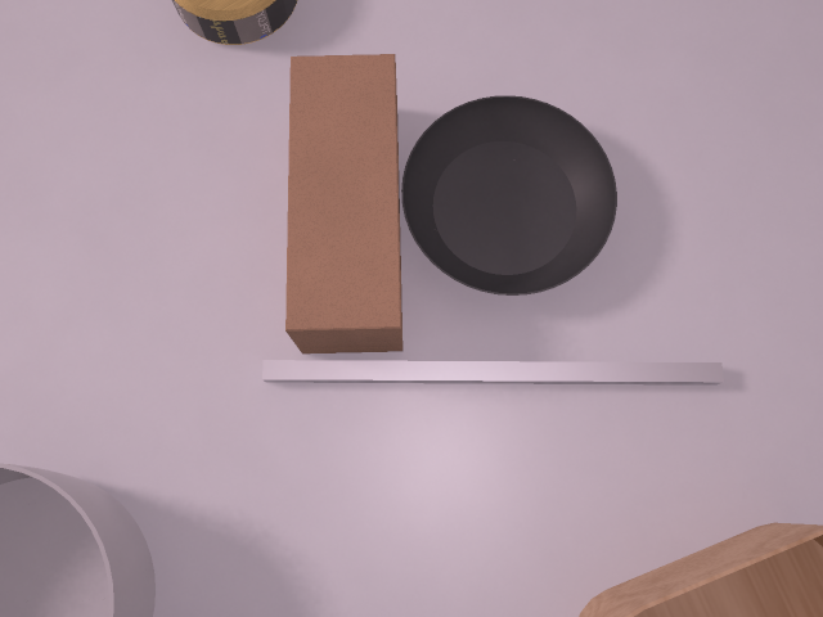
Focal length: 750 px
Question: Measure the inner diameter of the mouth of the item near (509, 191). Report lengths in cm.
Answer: Around 12.7 cm

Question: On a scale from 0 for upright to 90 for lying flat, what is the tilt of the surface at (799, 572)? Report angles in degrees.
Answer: Around 90 degrees

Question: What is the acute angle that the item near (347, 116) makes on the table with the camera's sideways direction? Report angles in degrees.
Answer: Around 89 degrees

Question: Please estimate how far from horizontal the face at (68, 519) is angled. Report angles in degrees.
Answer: Around 0 degrees

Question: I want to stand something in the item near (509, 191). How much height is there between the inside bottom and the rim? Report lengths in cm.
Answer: Around 2.3 cm

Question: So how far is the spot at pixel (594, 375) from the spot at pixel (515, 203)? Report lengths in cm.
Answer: Around 11.8 cm

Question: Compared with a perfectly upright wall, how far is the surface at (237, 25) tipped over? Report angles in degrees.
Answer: Around 1 degree

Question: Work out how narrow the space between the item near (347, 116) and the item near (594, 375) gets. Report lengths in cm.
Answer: Around 0.6 cm

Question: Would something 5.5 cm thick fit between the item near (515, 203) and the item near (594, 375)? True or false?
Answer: False

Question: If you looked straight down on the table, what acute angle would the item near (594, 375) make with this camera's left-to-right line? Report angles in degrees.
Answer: Around 0 degrees

